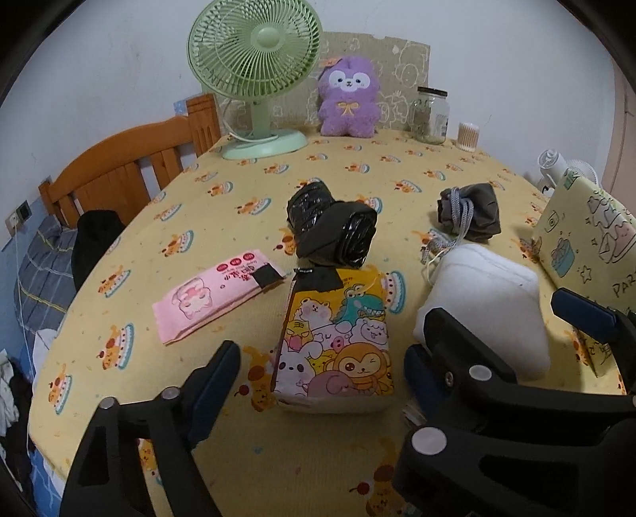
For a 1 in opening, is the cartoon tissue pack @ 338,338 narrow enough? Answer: no
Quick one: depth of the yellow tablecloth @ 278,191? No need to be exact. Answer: 27 cm
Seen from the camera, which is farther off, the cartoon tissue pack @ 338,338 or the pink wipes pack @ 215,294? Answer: the pink wipes pack
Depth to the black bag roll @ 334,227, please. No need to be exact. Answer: 14 cm
